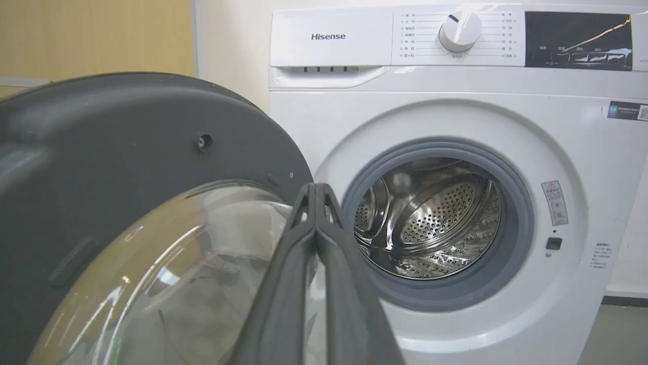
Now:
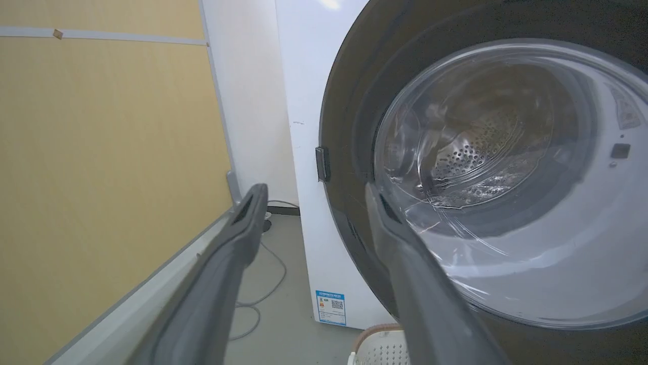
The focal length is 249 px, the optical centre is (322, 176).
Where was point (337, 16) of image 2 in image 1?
[321, 110]
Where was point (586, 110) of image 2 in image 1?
[524, 208]
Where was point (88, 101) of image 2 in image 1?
hidden
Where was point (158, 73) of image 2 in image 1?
hidden
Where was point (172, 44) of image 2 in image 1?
hidden
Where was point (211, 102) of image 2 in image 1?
hidden
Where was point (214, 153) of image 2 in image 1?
hidden
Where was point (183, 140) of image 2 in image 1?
hidden
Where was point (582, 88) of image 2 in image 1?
[520, 190]
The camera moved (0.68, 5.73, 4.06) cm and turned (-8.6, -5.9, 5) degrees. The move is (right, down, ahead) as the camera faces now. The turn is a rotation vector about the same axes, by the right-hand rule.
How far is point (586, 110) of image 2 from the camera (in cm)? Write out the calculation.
Match in image 1: (524, 208)
Lens distortion: too large to triangulate
Depth ≈ 32.9 cm
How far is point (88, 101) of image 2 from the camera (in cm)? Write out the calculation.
Match in image 1: hidden, so can't triangulate
Depth ≈ 59.3 cm
